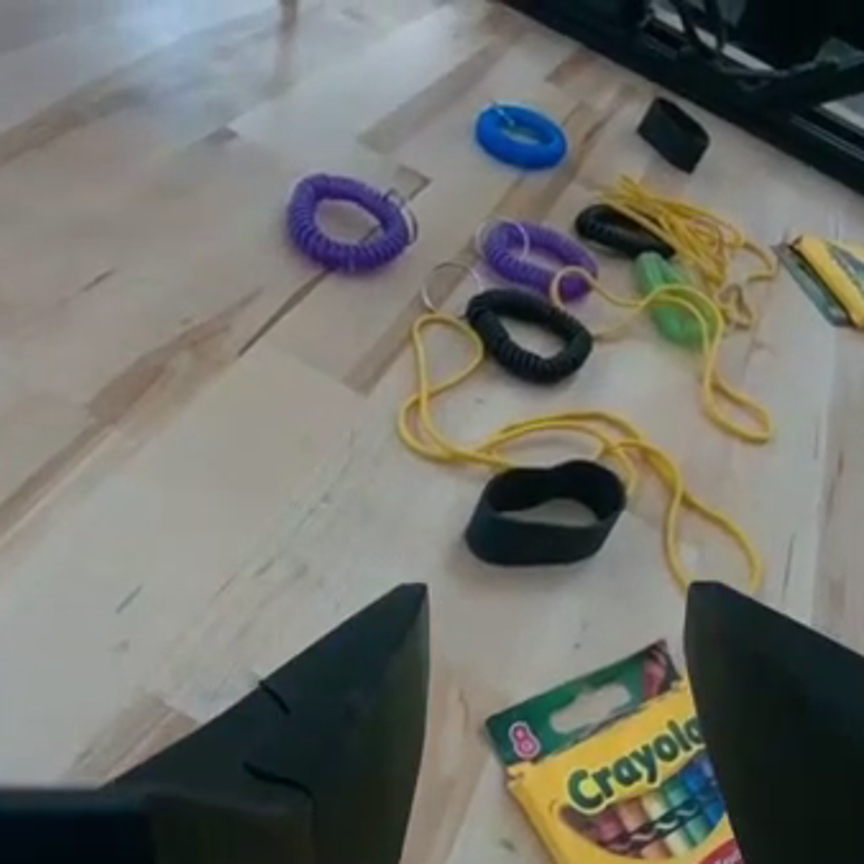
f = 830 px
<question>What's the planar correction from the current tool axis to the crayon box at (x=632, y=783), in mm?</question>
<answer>right 27 and down 95</answer>
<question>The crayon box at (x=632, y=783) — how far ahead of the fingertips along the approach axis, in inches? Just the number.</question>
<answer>3.1</answer>
